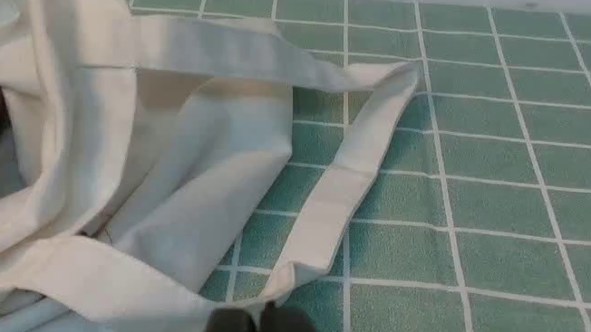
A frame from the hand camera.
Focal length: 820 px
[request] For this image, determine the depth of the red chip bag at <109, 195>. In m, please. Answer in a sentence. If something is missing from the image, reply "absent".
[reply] absent
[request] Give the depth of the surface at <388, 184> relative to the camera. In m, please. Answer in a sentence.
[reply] The depth is 0.404 m.
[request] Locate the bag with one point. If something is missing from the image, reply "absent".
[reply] <69, 115>
